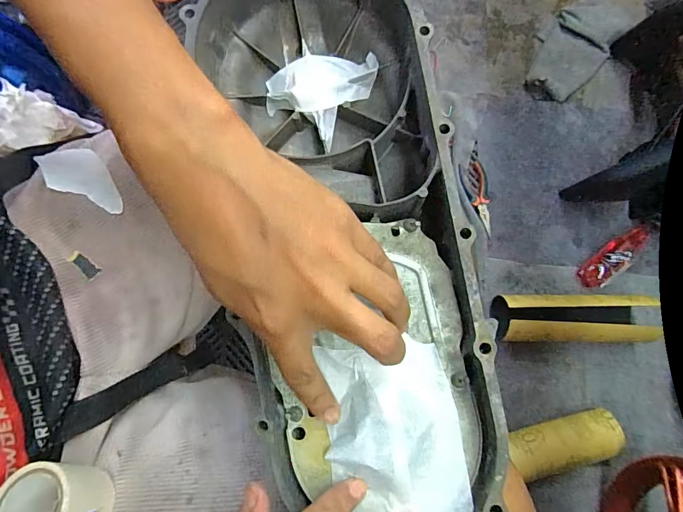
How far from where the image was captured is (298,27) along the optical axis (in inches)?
13.77

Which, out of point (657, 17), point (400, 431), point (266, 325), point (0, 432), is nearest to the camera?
point (266, 325)

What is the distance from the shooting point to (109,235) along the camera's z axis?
0.346 meters

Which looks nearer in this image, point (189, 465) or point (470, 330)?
point (470, 330)

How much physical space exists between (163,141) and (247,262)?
0.064 metres

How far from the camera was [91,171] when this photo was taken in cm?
33.1

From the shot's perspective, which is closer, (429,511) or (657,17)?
(429,511)

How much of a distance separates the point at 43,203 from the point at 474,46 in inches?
34.23

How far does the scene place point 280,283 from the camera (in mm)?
198

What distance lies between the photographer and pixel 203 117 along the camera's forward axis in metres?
0.185

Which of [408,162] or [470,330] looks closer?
[470,330]

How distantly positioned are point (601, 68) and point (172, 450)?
1.031 m

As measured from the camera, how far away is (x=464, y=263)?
0.254m

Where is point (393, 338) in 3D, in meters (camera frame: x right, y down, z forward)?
(0.026, 0.041, 0.208)

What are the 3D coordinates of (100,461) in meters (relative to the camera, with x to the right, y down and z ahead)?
(-0.177, 0.152, 0.307)

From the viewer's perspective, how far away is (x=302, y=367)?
8.97 inches

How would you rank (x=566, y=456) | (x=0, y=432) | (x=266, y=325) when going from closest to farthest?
(x=266, y=325)
(x=0, y=432)
(x=566, y=456)

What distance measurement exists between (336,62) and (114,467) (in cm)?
35.1

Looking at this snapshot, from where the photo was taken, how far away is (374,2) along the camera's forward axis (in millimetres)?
310

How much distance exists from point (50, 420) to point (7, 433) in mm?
27

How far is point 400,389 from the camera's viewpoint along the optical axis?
25.6 centimetres

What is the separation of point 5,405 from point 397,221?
0.293 metres

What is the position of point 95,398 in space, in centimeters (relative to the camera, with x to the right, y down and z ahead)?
(-18.7, 10.8, 31.6)
